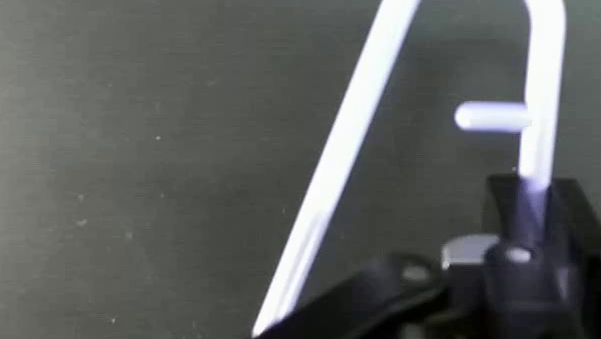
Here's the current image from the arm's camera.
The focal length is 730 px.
Is point (585, 242) at a shallower depth than point (226, 54)?
Yes
Who is nearer to the camera, point (583, 107) or point (83, 299)?
Point (583, 107)
distance from camera to point (361, 108)?
Roughly 7.8 inches
what is distance of point (69, 158) to the camera
Roughly 10.3 inches
If you measured straight from point (464, 275) to point (226, 54) with a ruler, what would you get?
Roughly 5.3 inches
Give me the direct distance from point (83, 299) to point (361, 108).
Roughly 5.5 inches
